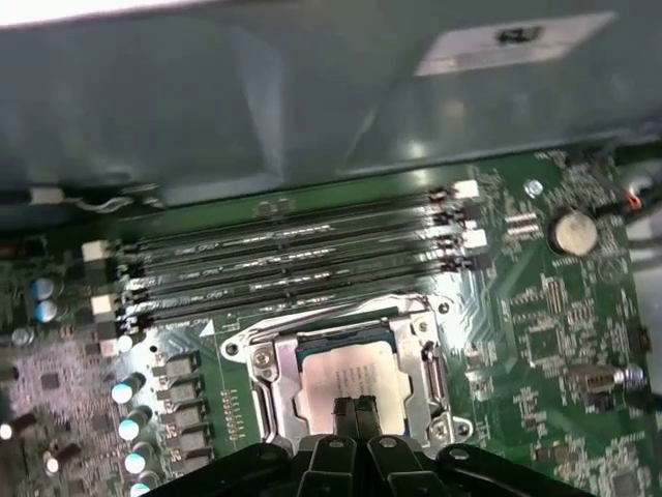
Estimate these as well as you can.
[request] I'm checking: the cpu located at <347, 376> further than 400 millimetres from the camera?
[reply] Nope
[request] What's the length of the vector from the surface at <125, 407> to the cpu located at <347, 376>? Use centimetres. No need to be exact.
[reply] 9 centimetres
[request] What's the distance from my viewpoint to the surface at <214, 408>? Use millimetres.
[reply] 175 millimetres
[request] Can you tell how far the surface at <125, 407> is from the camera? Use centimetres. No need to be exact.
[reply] 17 centimetres
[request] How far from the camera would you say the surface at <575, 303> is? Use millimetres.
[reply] 193 millimetres
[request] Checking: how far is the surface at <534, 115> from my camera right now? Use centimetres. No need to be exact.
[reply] 13 centimetres
